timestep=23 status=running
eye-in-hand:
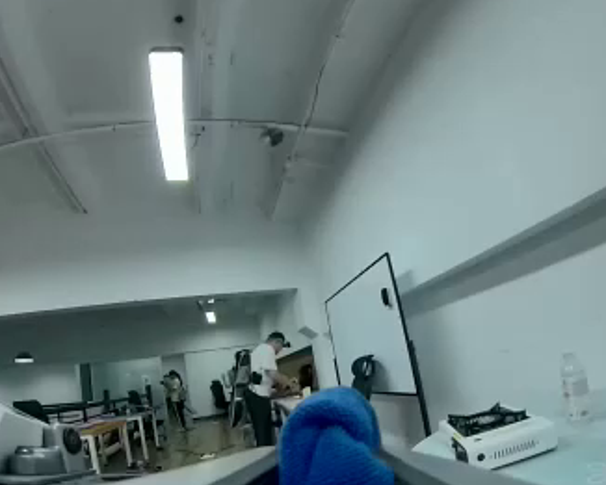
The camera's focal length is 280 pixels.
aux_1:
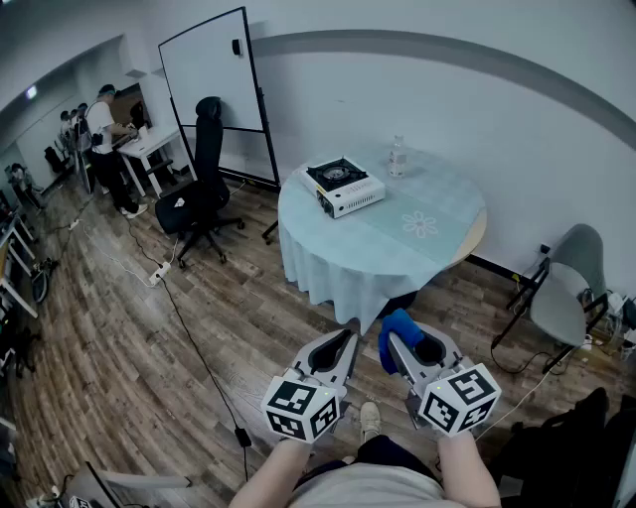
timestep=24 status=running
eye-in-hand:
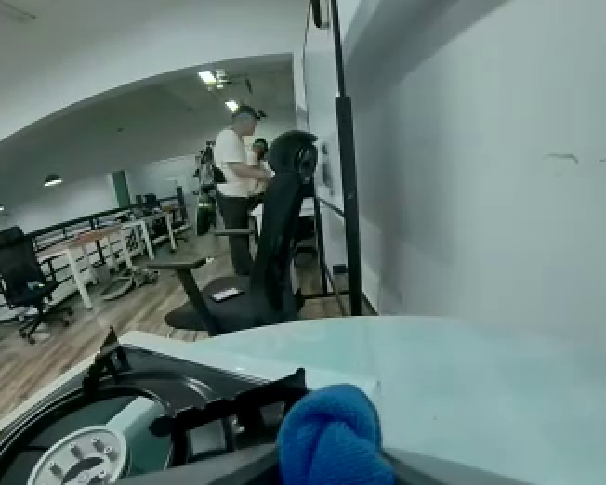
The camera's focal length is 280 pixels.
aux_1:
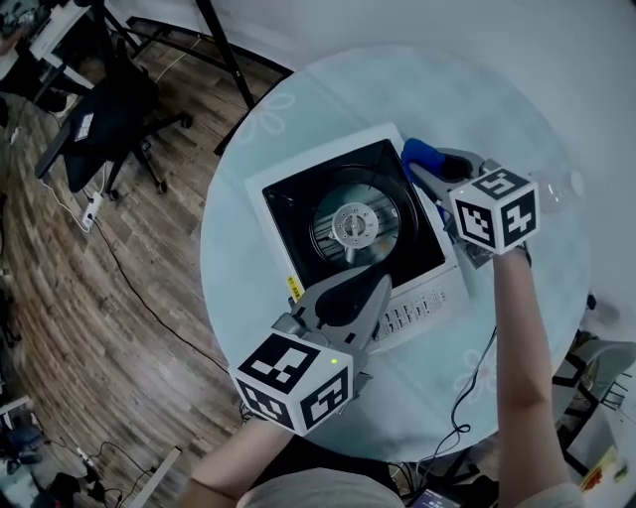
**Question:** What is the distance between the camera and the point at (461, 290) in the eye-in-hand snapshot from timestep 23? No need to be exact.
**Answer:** approximately 146 cm

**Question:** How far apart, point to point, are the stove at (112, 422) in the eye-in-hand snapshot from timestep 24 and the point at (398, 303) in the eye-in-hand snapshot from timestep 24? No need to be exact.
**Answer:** approximately 135 cm

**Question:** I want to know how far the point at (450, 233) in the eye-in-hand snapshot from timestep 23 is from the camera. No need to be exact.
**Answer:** approximately 140 cm

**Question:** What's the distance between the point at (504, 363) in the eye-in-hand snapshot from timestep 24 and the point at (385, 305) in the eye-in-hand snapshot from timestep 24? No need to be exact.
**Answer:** approximately 137 cm

